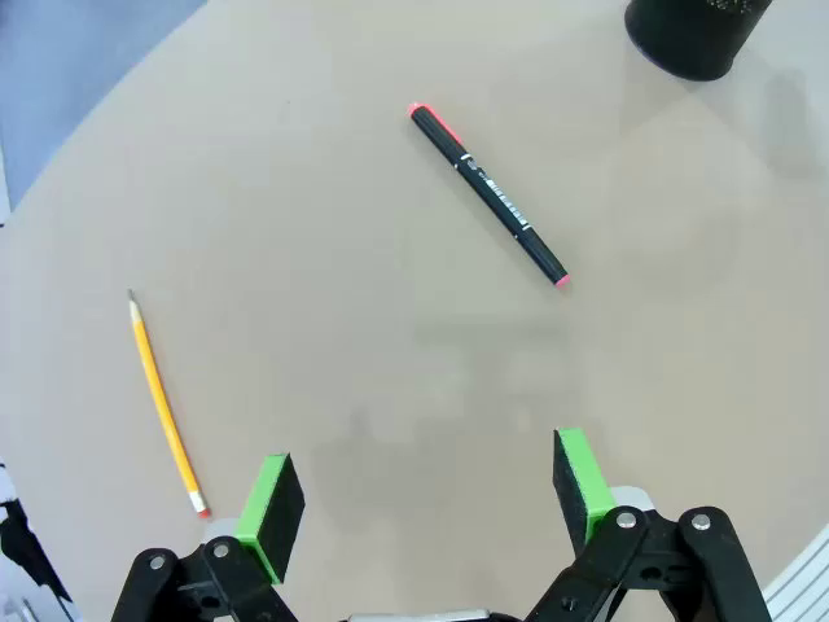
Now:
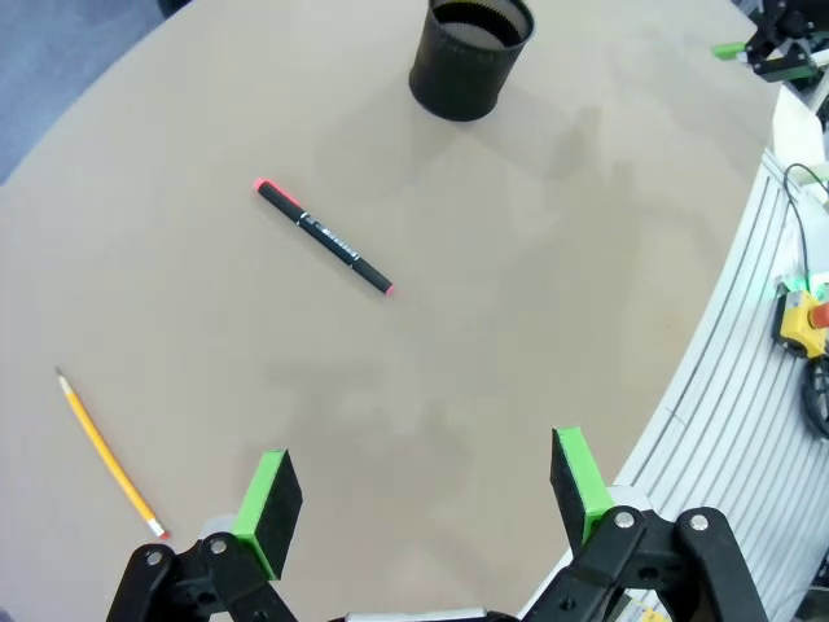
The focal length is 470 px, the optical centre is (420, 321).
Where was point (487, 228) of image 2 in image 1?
[705, 226]
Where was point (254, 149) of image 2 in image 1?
[414, 67]
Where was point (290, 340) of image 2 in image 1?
[415, 319]
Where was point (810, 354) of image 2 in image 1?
out of view
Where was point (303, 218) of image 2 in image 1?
[464, 160]
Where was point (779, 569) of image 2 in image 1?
out of view
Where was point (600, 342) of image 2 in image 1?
[806, 415]
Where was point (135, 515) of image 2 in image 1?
[179, 483]
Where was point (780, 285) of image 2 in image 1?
out of view
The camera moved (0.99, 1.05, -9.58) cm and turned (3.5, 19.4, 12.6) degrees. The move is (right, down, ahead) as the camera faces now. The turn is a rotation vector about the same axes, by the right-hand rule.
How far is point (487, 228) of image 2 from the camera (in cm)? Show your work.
Match in image 1: (705, 226)
Lens distortion: too large to triangulate
Depth by eye ~ 37.2 cm
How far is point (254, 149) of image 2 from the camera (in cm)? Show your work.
Match in image 1: (414, 67)
Lens distortion: too large to triangulate
Depth by eye ~ 35.3 cm
